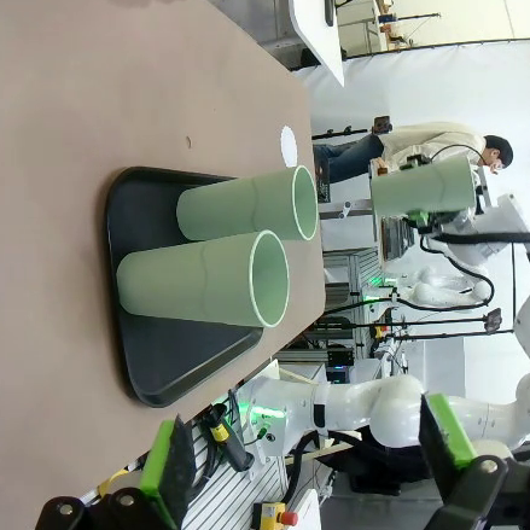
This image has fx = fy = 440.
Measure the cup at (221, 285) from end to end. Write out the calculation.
Actual size ≈ 17.0 cm
Opposite edges: (120, 301), (288, 275)
Size in the image = √((288 − 120)² + (301 − 275)²) = 170 px
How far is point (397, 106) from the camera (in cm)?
318.8
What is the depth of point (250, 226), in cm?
49.2
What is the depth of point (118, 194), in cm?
41.8
